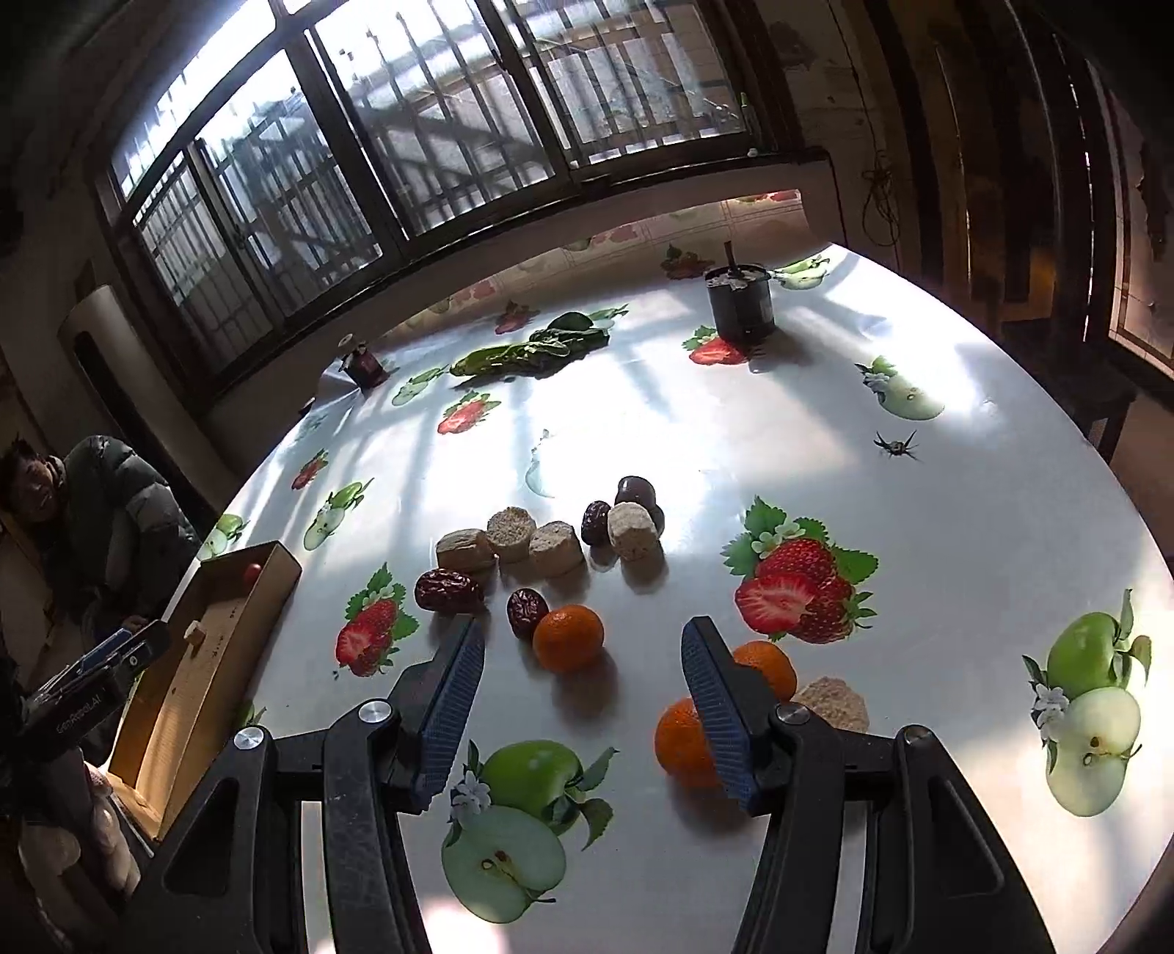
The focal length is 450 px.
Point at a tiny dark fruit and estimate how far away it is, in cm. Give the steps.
Pixel: (593, 531)
Edges: (593, 545), (596, 500)
Apparent span = sqrt((596 - 593)^2 + (545 - 500)^2) = 45 px
Real span ≈ 2.6 cm
Depth = focal length * real span / apparent span = 450 * 2.6 / 45 = 26.0 cm
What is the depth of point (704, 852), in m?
0.128
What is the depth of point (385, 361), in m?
0.740
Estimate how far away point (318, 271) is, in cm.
132.6
